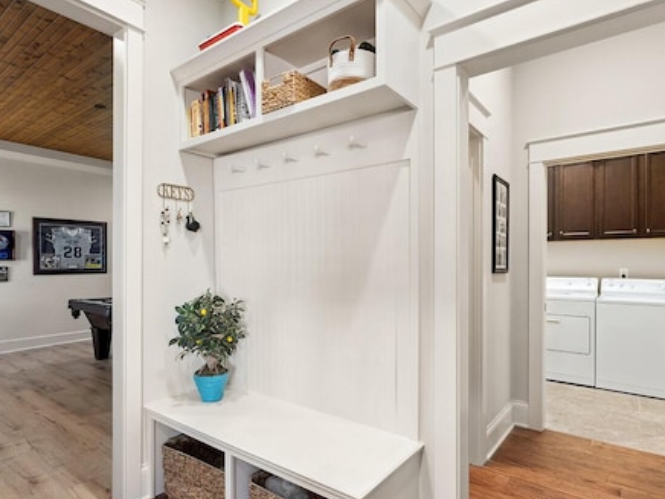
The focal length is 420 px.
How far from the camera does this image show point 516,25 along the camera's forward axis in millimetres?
1498

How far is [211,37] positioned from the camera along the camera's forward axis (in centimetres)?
228

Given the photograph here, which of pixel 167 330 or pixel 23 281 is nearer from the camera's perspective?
pixel 167 330

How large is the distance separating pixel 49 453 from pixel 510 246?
345 centimetres

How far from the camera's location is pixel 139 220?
6.87 ft

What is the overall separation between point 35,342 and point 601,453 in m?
6.69

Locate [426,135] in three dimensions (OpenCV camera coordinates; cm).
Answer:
(37, -45, 169)

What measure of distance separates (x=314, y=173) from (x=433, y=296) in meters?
0.82

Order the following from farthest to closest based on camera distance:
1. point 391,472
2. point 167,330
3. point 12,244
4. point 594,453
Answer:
point 12,244 → point 594,453 → point 167,330 → point 391,472

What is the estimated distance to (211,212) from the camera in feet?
8.11

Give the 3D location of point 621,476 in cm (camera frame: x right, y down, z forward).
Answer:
(169, 133, 240)

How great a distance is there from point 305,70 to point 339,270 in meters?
1.01

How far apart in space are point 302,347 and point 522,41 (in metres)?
1.56

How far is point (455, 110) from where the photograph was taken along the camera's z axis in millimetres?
1626

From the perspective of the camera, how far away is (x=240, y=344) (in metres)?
2.33

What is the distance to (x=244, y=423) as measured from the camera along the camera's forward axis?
186cm

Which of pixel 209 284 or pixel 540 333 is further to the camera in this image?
pixel 540 333

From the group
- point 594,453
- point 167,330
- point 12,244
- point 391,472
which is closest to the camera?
point 391,472

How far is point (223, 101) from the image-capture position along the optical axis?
2.14 metres

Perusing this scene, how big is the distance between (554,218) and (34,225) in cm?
671

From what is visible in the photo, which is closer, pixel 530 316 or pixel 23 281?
pixel 530 316

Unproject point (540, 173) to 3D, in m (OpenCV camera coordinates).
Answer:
(1.53, -0.55, 3.12)

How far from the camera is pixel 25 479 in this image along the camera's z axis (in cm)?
225
